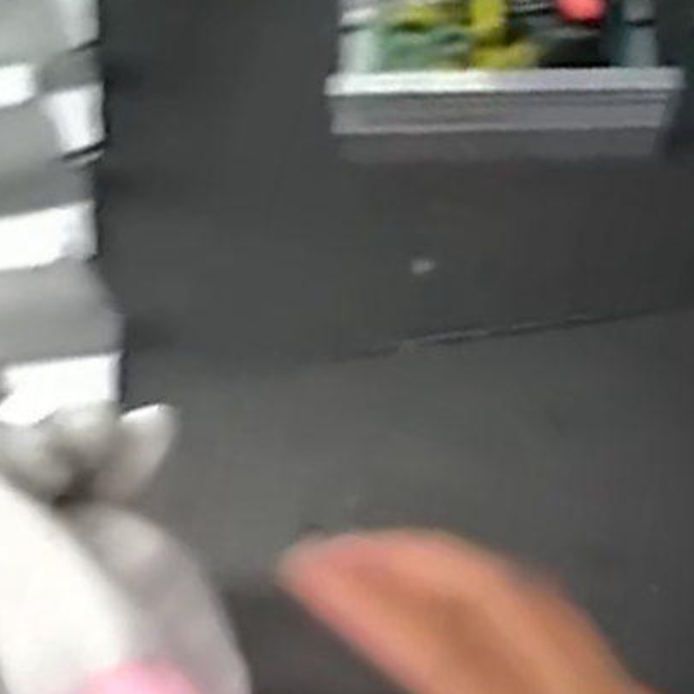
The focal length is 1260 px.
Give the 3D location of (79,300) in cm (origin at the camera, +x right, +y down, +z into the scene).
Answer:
(-10.0, -1.8, 48.9)

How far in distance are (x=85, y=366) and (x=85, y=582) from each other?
195mm

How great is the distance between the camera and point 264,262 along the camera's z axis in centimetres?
61.7

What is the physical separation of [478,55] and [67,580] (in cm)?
29.9

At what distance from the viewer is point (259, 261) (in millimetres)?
617

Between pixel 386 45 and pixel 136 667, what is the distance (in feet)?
1.014

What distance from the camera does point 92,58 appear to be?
0.537 m

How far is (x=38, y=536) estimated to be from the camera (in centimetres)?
29.2

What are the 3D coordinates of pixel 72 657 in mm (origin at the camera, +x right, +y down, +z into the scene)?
(-60, 68, 289)

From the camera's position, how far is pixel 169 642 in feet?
0.983

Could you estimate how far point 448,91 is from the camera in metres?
0.479

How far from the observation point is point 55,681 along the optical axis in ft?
0.946

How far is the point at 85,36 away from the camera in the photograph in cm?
54.3

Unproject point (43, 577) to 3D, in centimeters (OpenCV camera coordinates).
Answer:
(-6.6, 5.1, 29.1)

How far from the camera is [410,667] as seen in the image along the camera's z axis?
0.280 m
